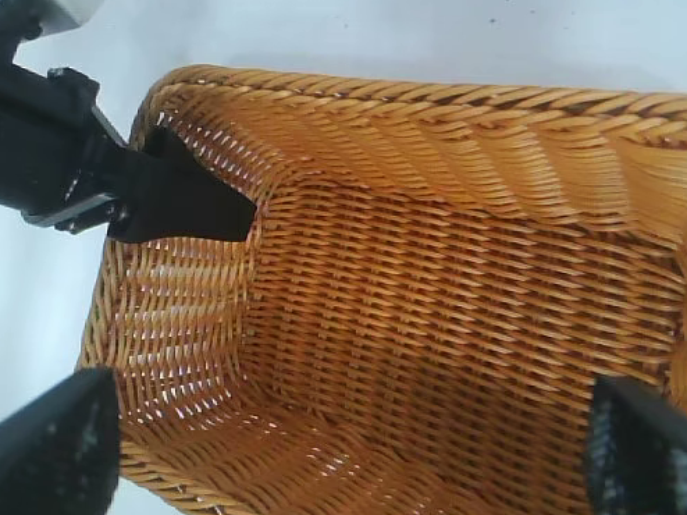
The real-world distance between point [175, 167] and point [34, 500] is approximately 9.4in.
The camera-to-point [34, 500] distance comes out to 3.7in.
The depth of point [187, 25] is 18.1in.
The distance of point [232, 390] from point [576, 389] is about 7.1in.
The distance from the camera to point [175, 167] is 12.6in.
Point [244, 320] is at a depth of 15.3in.
